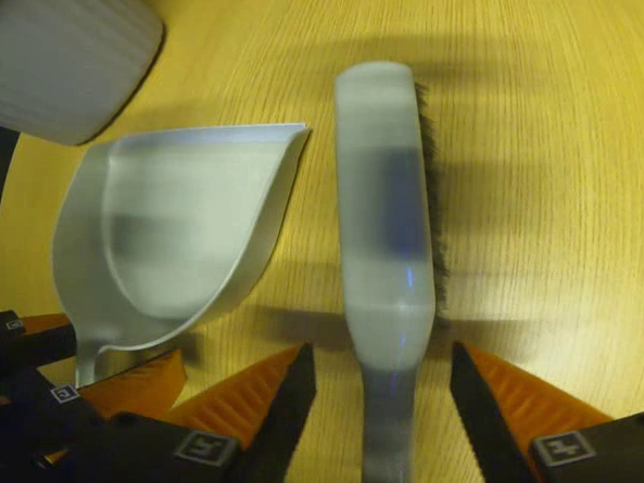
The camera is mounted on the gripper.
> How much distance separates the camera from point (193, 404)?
~3.6 in.
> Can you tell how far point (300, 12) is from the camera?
~7.8 in.
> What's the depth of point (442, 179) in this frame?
~6.5 in.
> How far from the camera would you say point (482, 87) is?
~6.4 in.
